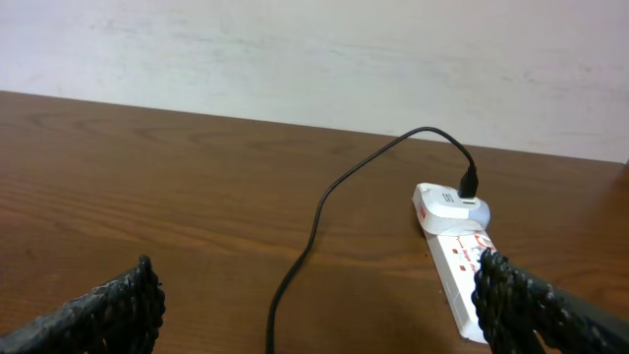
<question>Is the spot at pixel [188, 319] more remote from the camera than the spot at pixel [568, 39]?
A) Yes B) No</question>
<answer>B</answer>
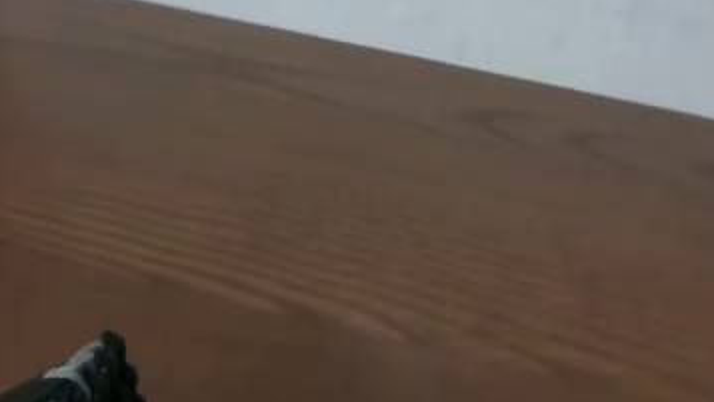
<question>Is the spot at pixel [469, 299] more remote from the camera than the spot at pixel [449, 193]?
A) Yes B) No</question>
<answer>B</answer>
